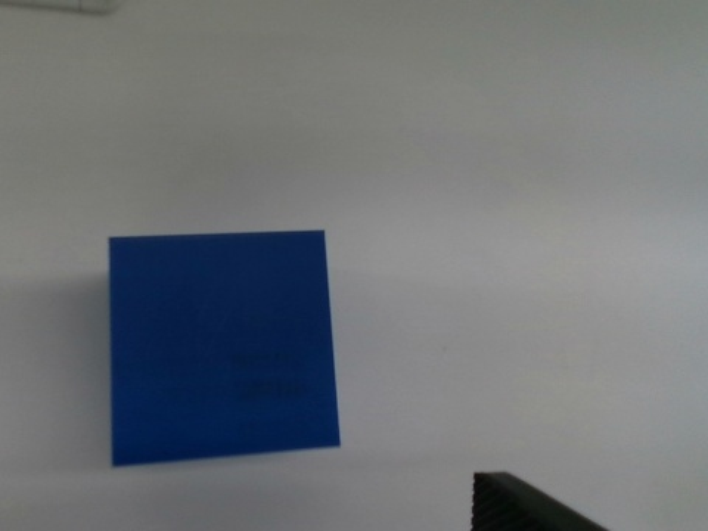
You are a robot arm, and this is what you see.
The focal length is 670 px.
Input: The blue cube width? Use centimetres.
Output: approximately 4.9 centimetres
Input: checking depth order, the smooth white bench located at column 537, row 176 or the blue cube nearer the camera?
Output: the blue cube
